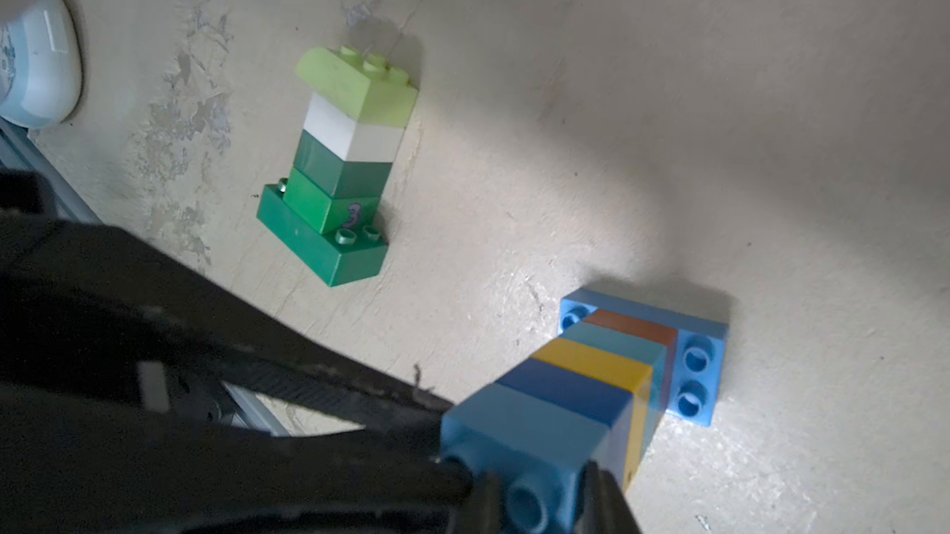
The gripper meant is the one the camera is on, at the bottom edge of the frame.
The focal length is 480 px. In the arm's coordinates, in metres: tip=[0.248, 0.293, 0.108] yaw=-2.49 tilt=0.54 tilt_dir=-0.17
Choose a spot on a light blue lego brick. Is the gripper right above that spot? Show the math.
Light blue lego brick: pixel (699, 361)
Going straight down, the gripper lands at: (547, 509)
Gap right in the image: about 0.022 m
Gap up in the image: about 0.004 m
Image right, in the arm's axes = (cos(yaw), sin(yaw)) = (cos(-2.49), sin(-2.49)) = (-0.795, -0.606)
Image up, in the arm's axes = (-sin(yaw), cos(yaw)) = (0.606, -0.795)
Move = gap right * image right + gap up * image up = 0.022 * (-0.795, -0.606) + 0.004 * (0.606, -0.795) = (-0.015, -0.017) m
Target = tip + move = (0.248, 0.293) + (-0.015, -0.017) = (0.233, 0.276) m
Length of the move = sqrt((-0.015)^2 + (-0.017)^2) = 0.023 m
Lined up (within 0.02 m)? 0.023 >= 0.02, so no
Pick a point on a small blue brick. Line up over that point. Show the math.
Small blue brick: pixel (596, 393)
Going straight down, the gripper lands at: (547, 509)
Gap right in the image: about 0.004 m
Gap up in the image: about 0.017 m
Image right, in the arm's axes = (cos(yaw), sin(yaw)) = (cos(-2.49), sin(-2.49)) = (-0.795, -0.606)
Image up, in the arm's axes = (-sin(yaw), cos(yaw)) = (0.606, -0.795)
Move = gap right * image right + gap up * image up = 0.004 * (-0.795, -0.606) + 0.017 * (0.606, -0.795) = (0.007, -0.016) m
Target = tip + move = (0.248, 0.293) + (0.007, -0.016) = (0.255, 0.277) m
Length of the move = sqrt(0.007^2 + (-0.016)^2) = 0.017 m
Lined up before the move (within 0.02 m)? 0.017 < 0.02, so yes
